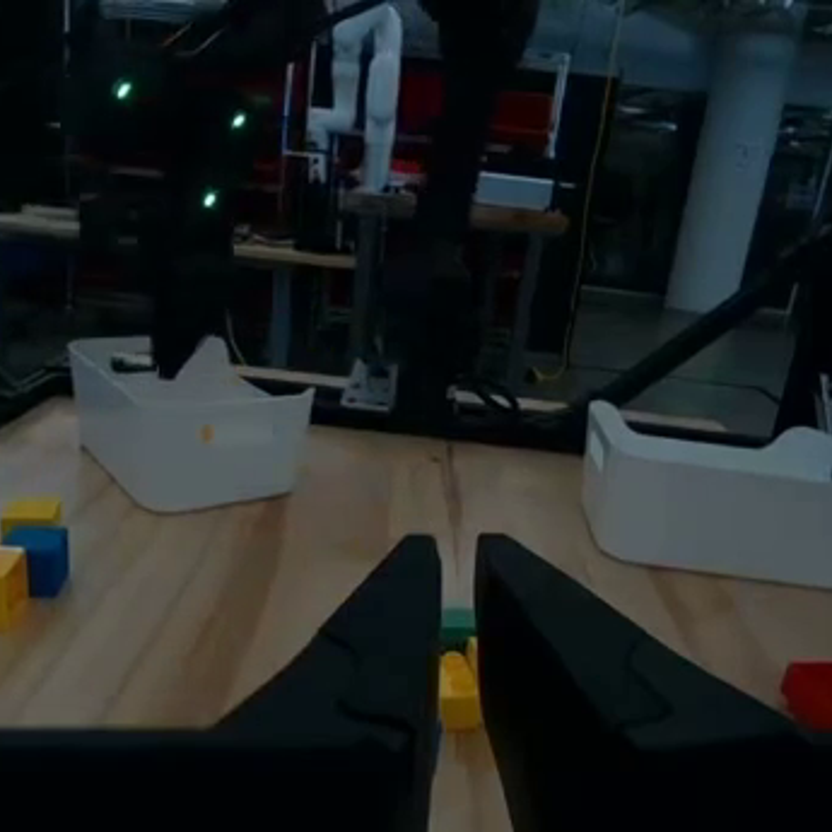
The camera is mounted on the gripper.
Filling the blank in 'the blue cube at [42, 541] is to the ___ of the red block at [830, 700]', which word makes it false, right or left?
Right

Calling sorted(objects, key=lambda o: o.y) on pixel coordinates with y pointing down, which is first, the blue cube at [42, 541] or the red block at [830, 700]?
The blue cube

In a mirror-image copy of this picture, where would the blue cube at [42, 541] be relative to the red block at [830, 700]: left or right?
Right

